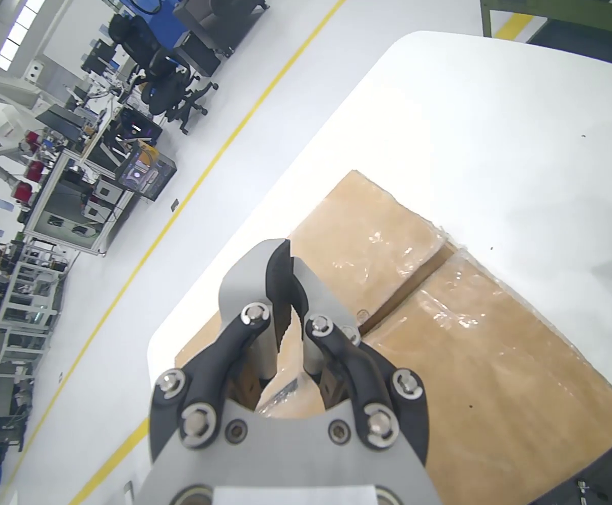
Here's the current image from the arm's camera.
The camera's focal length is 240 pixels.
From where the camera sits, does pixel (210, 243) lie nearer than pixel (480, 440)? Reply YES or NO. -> NO
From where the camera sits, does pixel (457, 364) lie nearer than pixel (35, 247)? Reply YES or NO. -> YES
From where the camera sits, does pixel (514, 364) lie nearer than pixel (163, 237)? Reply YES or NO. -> YES
